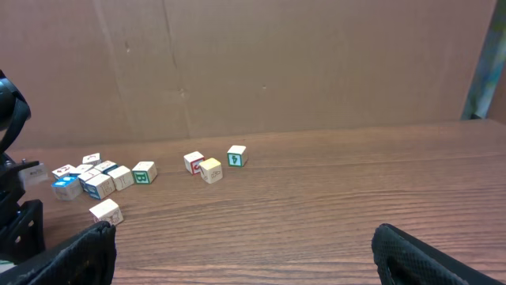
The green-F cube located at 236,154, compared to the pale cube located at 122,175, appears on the right side in the image.
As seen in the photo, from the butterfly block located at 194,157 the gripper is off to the right.
